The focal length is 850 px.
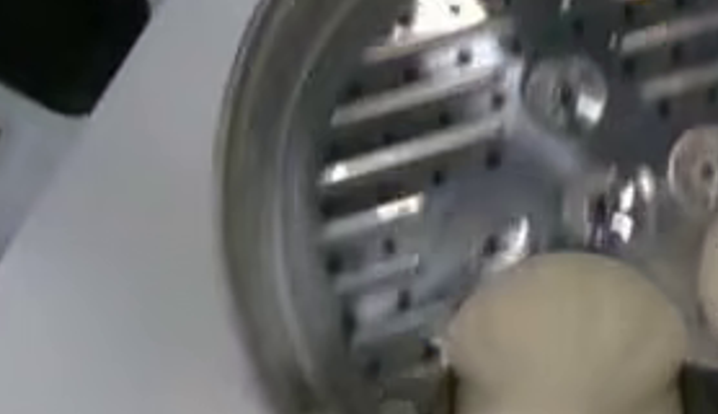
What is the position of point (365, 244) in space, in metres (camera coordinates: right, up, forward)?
(0.004, -0.015, 0.354)

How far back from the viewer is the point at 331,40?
0.347 metres

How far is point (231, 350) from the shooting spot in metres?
0.524

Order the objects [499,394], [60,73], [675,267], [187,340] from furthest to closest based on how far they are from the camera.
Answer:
[60,73] → [187,340] → [675,267] → [499,394]

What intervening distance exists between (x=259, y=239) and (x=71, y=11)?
2.631 ft

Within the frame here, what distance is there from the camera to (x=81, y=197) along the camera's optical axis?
0.541 meters

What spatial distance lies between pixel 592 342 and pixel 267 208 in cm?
15.6

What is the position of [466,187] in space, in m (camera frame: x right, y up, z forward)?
(0.045, 0.008, 0.352)

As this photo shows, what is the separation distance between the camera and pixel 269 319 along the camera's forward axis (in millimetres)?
332

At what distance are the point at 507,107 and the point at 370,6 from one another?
0.068 meters

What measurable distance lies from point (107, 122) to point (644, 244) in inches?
13.28

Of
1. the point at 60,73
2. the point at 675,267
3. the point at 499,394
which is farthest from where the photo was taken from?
the point at 60,73

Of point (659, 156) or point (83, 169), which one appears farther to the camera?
point (83, 169)

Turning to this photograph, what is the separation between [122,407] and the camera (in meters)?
0.526

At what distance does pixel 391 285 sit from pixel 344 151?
0.058 m

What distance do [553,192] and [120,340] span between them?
293 mm

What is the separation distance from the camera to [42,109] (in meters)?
1.116

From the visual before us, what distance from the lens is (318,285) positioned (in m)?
0.349

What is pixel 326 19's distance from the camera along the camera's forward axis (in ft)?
1.126

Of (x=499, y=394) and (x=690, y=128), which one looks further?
(x=690, y=128)

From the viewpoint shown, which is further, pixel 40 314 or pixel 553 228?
pixel 40 314

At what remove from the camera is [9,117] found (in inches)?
44.07

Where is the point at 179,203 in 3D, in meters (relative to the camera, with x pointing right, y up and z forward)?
(-0.101, 0.002, 0.535)
